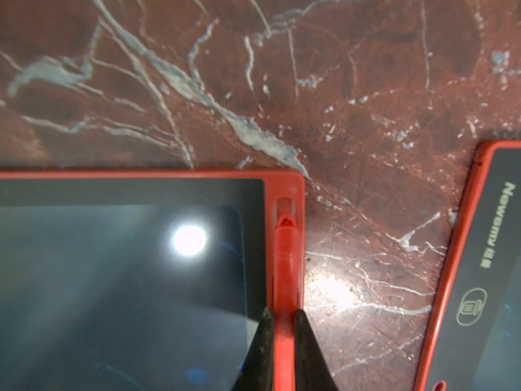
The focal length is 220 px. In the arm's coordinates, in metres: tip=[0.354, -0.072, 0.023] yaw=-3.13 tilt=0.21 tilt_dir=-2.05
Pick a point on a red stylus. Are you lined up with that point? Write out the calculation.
Red stylus: pixel (285, 267)
Spot straight below the gripper: (283, 318)
Error right in the picture ≈ 0.000 m
Error up in the picture ≈ 0.025 m
Picture right, in the arm's axes = (cos(yaw), sin(yaw)) = (cos(-3.13), sin(-3.13)) = (-1.000, -0.012)
Picture up, in the arm's axes = (-sin(yaw), cos(yaw)) = (0.012, -1.000)
Move = error right × picture right + error up × picture up = 0.000 × (-1.000, -0.012) + 0.025 × (0.012, -1.000) = (0.000, -0.025) m
Goal = tip + move = (0.354, -0.072) + (0.000, -0.025) = (0.354, -0.097) m
Length of the move = √(0.000² + (-0.025)²) = 0.025 m
Lined up (within 0.02 m)? 0.025 ≥ 0.02, so no
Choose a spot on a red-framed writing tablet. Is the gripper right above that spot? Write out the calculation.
Red-framed writing tablet: pixel (106, 287)
Spot straight below the gripper: (283, 318)
Error right in the picture ≈ -0.073 m
Error up in the picture ≈ 0.016 m
Picture right, in the arm's axes = (cos(yaw), sin(yaw)) = (cos(-3.13), sin(-3.13)) = (-1.000, -0.012)
Picture up, in the arm's axes = (-sin(yaw), cos(yaw)) = (0.012, -1.000)
Move = error right × picture right + error up × picture up = -0.073 × (-1.000, -0.012) + 0.016 × (0.012, -1.000) = (0.073, -0.015) m
Goal = tip + move = (0.354, -0.072) + (0.073, -0.015) = (0.427, -0.087) m
Length of the move = √(0.073² + (-0.015)²) = 0.075 m
Lined up (within 0.02 m)? 0.075 ≥ 0.02, so no
